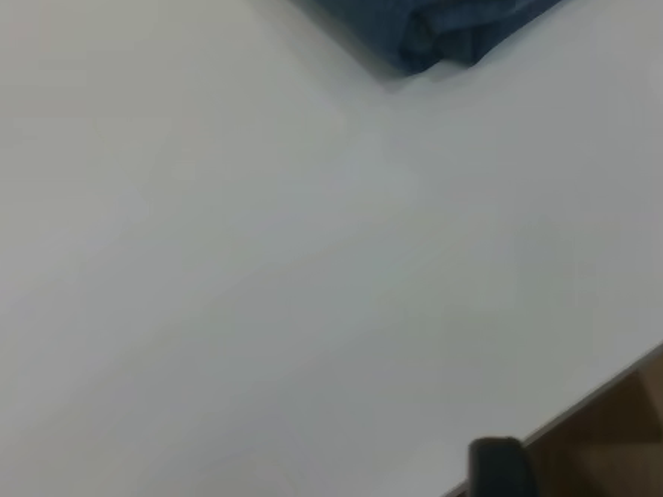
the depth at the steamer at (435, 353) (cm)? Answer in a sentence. I can't find the steamer in this picture.
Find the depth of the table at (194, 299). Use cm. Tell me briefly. Close to 45.3 cm.
